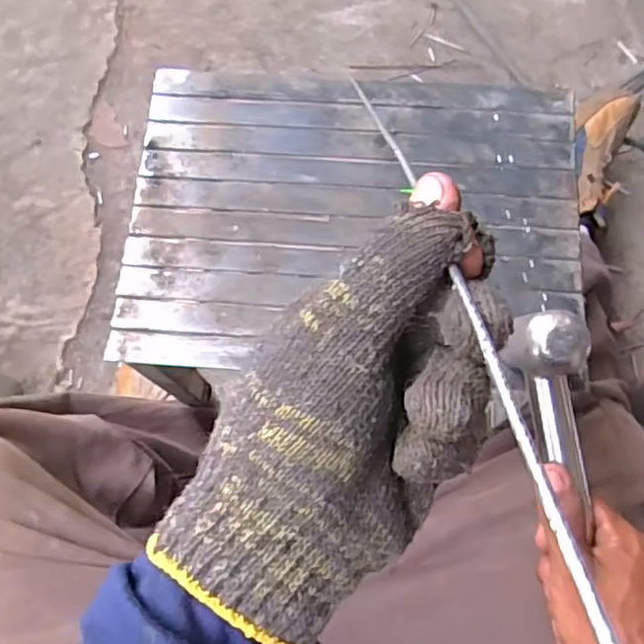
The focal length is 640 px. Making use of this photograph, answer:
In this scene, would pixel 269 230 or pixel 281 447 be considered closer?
pixel 281 447

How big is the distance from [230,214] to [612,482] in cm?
36.4

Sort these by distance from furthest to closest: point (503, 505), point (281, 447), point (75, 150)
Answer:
point (75, 150) → point (503, 505) → point (281, 447)

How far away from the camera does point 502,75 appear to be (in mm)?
990

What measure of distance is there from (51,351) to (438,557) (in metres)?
0.685

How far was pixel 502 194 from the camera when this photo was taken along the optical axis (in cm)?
49.7

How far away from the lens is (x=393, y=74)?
1010 mm

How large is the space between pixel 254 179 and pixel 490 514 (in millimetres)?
313

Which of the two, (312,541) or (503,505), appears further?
(503,505)

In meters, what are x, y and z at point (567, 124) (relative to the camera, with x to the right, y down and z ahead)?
(0.197, -0.158, 0.513)

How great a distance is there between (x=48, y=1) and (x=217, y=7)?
11.21 inches

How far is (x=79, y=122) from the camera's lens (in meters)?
1.016

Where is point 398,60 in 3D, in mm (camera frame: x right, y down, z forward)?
(121, -412, 1010)

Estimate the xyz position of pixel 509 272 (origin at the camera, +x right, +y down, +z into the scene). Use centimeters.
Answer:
(13.8, -3.6, 46.9)

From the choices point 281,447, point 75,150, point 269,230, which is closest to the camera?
point 281,447

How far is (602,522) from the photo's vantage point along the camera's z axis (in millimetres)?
389

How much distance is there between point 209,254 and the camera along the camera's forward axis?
0.496m

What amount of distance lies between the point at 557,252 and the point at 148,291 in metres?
0.312

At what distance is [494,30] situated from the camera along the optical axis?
40.38 inches

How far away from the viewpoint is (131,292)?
0.486 metres

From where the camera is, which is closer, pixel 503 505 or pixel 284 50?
pixel 503 505

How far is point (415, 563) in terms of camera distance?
0.415m

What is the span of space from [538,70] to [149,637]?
1.024 m
